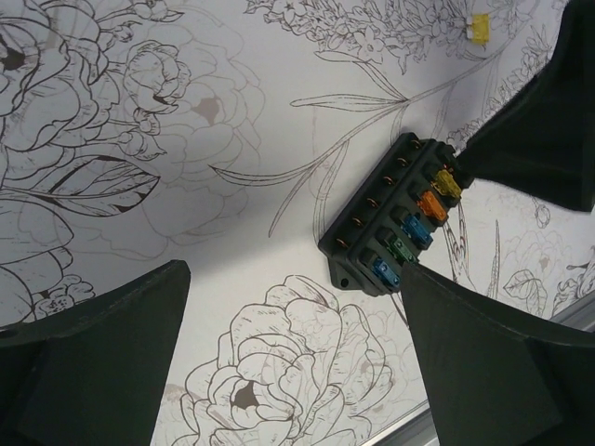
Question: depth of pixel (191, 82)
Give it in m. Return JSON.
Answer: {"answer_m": 0.17}

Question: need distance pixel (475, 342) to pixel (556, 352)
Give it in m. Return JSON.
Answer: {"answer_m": 0.03}

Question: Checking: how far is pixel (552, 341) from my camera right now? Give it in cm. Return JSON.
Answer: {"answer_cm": 6}

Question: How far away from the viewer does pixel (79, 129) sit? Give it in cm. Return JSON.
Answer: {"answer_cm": 15}

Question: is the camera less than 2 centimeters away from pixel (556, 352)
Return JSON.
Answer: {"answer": false}

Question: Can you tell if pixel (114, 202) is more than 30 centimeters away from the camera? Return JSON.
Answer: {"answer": false}

